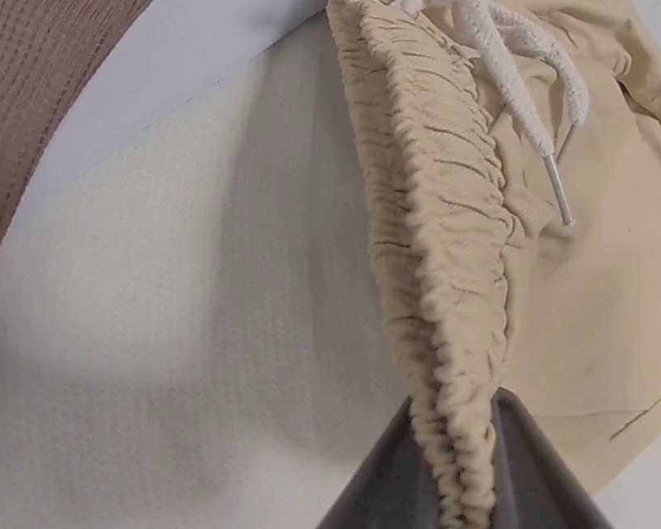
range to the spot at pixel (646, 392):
18.9 centimeters
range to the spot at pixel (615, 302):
18.9 centimeters
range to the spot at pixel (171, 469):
10.9 centimeters
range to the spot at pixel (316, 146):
14.9 centimeters
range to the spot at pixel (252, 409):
12.2 centimeters
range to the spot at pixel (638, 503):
17.7 centimeters
